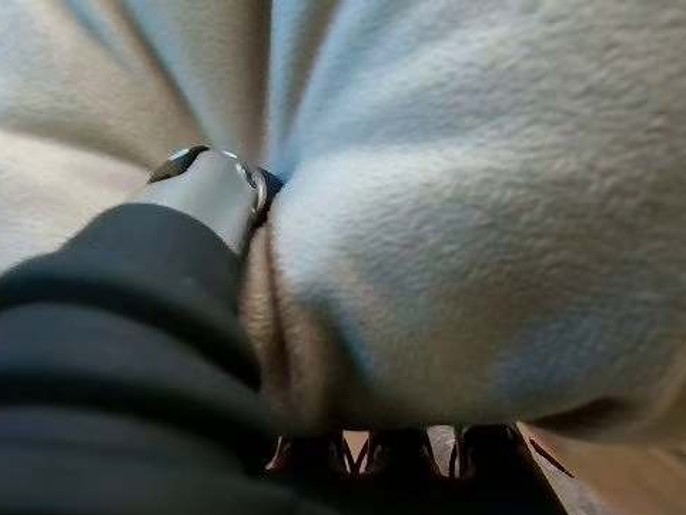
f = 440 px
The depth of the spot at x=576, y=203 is 0.061 metres.
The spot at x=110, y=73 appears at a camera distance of 0.100 metres.
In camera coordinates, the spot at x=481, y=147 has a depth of 0.063 metres.
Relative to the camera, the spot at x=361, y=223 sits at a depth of 0.071 metres.
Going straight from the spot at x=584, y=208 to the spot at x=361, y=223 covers 0.031 metres.
